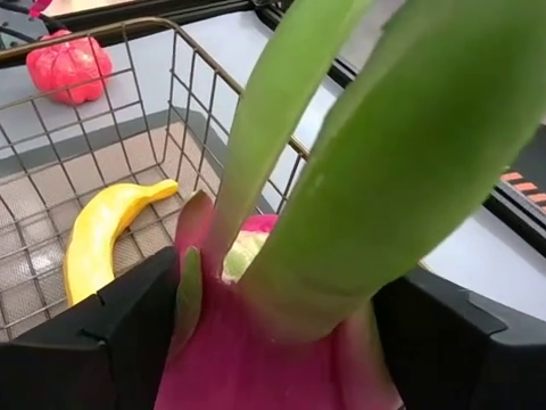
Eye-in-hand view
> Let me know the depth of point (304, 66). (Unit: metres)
0.07 metres
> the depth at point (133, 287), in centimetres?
8 centimetres
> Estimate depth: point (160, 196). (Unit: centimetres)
31 centimetres
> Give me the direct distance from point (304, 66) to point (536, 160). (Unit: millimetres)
1974 millimetres
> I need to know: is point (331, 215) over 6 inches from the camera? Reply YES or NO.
NO
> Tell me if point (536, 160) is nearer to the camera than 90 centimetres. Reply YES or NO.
NO
